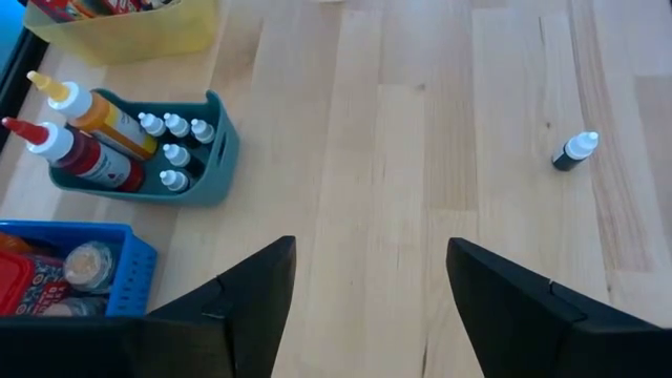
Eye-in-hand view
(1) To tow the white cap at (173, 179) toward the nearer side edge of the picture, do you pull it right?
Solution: No.
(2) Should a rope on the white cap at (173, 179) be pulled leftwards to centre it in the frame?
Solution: No.
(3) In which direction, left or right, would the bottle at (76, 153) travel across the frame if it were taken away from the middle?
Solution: Left.
